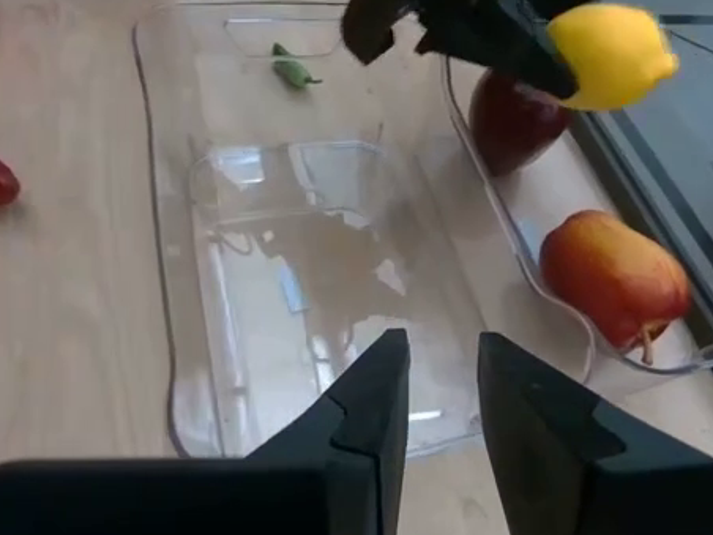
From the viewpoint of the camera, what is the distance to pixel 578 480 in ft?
0.197

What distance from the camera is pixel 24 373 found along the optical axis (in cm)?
27.7

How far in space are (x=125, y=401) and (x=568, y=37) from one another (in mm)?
290

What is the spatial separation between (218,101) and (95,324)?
0.623 ft

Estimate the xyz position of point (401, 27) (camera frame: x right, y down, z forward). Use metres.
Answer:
(0.043, -0.227, 0.478)

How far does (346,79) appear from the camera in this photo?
42.9cm

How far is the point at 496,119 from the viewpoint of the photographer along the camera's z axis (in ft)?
1.124

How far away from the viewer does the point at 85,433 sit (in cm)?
26.7

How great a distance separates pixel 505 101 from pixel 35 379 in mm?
319

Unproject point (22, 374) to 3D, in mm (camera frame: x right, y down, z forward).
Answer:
(-172, 55, 277)

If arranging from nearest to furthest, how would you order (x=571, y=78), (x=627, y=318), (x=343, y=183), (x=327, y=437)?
(x=327, y=437) → (x=571, y=78) → (x=627, y=318) → (x=343, y=183)

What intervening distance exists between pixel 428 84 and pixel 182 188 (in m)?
0.228

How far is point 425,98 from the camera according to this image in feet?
1.417

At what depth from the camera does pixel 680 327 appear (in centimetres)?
34.7

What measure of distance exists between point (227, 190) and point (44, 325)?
134 mm

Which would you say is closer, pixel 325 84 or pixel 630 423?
pixel 630 423

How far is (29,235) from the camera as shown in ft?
1.038

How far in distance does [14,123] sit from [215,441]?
0.837ft

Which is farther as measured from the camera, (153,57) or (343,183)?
(153,57)

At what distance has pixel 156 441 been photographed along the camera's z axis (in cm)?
26.9

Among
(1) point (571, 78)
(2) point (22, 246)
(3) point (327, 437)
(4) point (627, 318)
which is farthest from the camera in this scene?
(2) point (22, 246)

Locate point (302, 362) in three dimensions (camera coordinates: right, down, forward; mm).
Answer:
(-31, 55, 300)

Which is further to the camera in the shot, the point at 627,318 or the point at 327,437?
the point at 627,318
